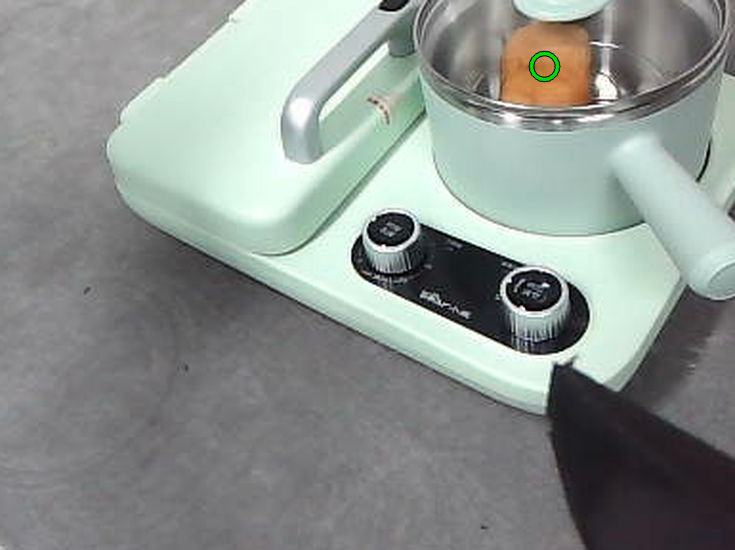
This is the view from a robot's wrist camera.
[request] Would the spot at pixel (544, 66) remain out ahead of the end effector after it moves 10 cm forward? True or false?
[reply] True
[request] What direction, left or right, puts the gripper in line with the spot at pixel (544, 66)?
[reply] The answer is right.
